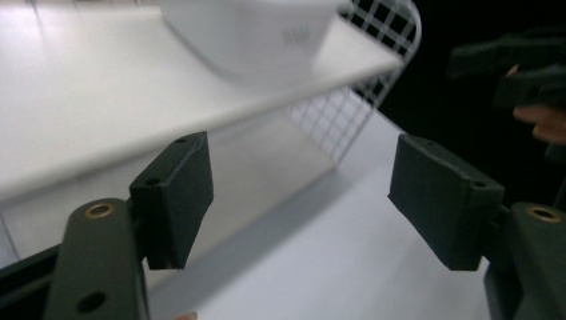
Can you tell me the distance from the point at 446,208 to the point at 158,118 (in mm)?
151

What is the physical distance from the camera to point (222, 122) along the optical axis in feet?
0.613

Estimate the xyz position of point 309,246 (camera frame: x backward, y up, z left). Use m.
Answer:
(-0.367, -0.109, -0.033)

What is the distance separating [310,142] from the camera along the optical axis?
0.478 meters

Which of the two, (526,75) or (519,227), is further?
(526,75)

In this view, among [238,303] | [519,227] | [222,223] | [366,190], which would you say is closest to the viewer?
[519,227]

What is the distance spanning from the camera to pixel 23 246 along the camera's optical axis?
26.2 cm

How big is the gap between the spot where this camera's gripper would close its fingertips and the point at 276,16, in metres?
0.124

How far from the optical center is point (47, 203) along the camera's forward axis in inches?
11.49

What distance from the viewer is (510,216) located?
6.7 cm

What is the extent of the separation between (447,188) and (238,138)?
1.232 feet

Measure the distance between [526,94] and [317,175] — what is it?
0.272 metres

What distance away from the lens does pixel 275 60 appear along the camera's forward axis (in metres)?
0.224

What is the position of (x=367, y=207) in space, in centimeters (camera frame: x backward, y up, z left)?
(-44.1, -7.2, -12.9)

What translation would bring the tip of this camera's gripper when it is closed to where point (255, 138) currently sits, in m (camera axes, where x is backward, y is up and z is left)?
(-0.339, 0.030, 0.047)

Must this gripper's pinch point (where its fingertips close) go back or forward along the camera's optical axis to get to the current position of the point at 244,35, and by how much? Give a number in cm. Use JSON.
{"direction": "forward", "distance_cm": 8.5}

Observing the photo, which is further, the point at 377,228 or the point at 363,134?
the point at 363,134

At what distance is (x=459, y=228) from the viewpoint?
7.6 centimetres

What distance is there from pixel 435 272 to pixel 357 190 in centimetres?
15.6

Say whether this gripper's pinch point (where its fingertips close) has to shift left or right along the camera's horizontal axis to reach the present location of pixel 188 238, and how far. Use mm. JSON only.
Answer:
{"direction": "left", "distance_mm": 32}

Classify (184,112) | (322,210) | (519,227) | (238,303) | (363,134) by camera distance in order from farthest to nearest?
(363,134) → (322,210) → (238,303) → (184,112) → (519,227)

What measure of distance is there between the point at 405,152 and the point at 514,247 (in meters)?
0.045

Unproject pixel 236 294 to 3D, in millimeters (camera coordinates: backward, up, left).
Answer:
(-303, -140, 48)

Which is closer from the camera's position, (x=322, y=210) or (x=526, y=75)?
(x=526, y=75)

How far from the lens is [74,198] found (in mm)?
303

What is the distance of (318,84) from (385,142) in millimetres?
369

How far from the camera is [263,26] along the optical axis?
0.193 m
